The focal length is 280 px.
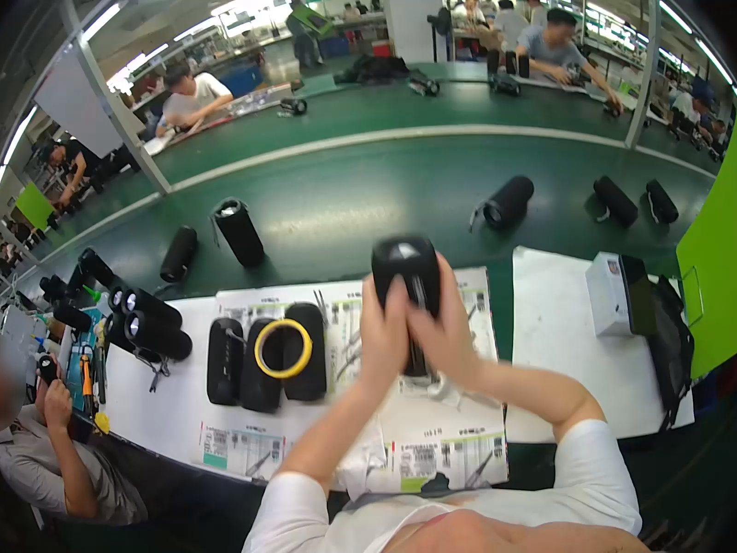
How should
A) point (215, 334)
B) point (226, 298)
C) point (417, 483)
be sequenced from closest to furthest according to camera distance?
point (417, 483) < point (215, 334) < point (226, 298)

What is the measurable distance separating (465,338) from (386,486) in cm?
26.8

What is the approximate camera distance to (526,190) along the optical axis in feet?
1.84

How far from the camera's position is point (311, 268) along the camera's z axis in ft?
1.90

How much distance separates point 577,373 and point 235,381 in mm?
602

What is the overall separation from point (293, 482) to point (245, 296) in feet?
1.30

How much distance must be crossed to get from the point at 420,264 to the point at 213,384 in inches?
15.42

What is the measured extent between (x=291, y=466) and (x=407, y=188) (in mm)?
614

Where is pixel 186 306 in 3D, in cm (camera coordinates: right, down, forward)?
(-42.5, 6.9, 55.7)

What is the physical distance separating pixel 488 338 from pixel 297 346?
0.32 m

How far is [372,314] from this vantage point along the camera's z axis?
283 mm

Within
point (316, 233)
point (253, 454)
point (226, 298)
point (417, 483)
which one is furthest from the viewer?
point (316, 233)

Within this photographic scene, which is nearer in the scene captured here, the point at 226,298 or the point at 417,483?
the point at 417,483

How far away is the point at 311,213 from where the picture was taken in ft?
2.22

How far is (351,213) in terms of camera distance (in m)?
0.65

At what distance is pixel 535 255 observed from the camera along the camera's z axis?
508 mm

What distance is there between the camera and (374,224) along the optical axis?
2.055 feet

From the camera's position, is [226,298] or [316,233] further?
[316,233]

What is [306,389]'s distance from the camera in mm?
401

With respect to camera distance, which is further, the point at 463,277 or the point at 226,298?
the point at 226,298

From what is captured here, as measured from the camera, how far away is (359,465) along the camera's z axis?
1.170 ft

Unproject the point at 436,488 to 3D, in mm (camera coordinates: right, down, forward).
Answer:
(105, 311, 322)

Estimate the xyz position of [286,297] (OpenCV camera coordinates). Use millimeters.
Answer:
(-159, 40, 533)
